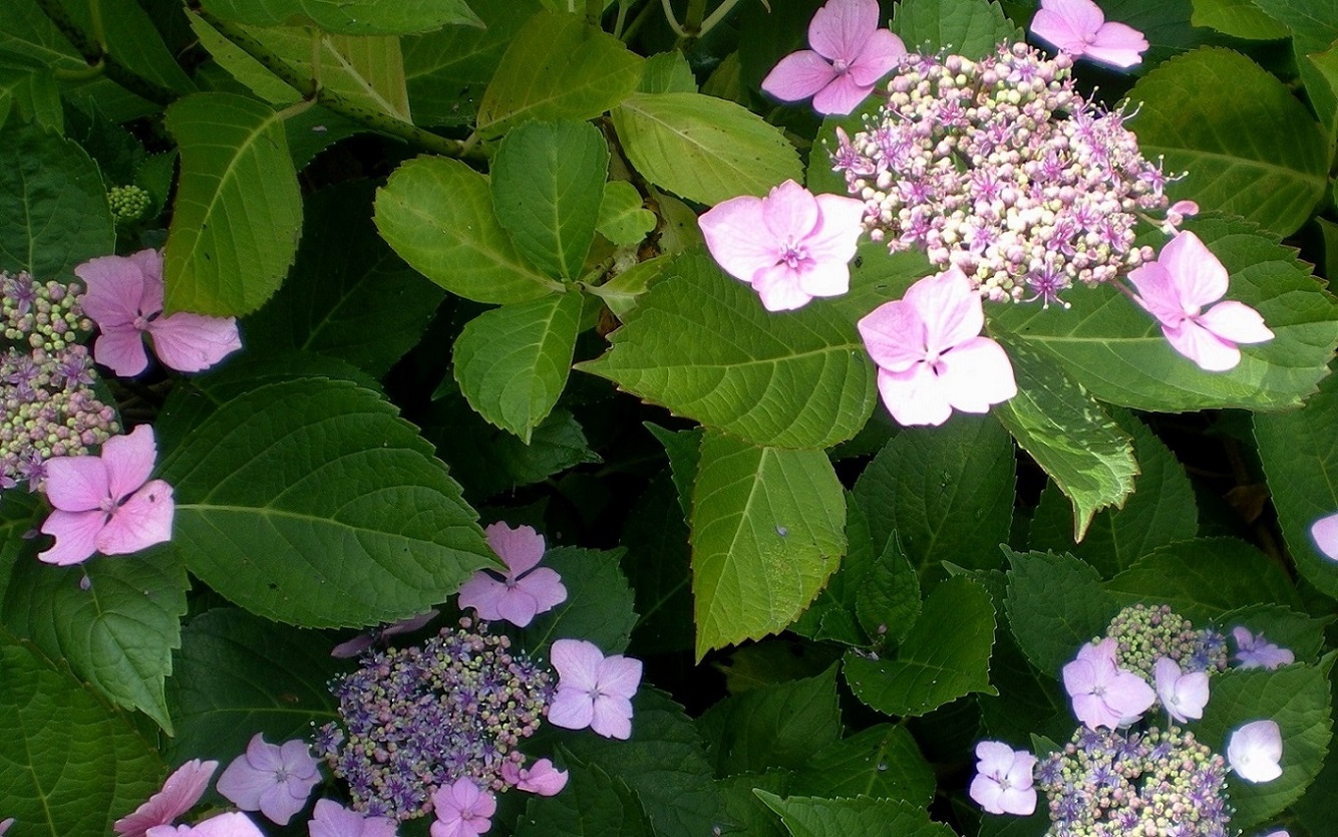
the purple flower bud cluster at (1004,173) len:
7.5 cm
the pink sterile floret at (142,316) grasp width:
3.1 cm
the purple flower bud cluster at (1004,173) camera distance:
35.6 cm
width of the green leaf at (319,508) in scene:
6.2 cm
